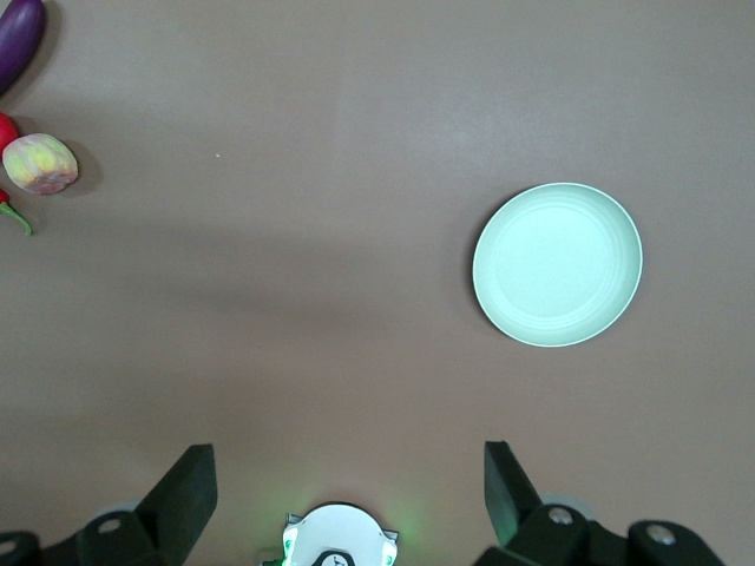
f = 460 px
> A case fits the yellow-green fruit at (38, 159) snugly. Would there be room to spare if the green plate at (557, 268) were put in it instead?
No
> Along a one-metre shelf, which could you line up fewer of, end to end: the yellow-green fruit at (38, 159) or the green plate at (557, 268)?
The green plate
